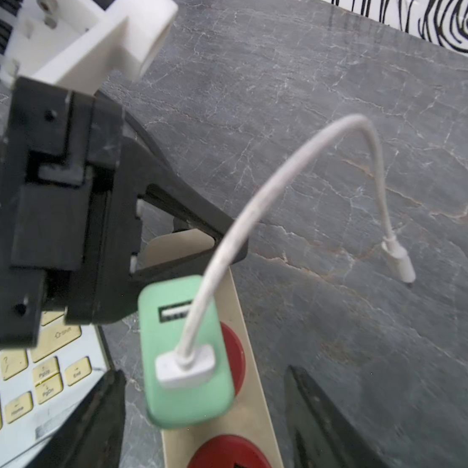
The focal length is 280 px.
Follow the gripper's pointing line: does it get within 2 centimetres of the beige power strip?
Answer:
No.
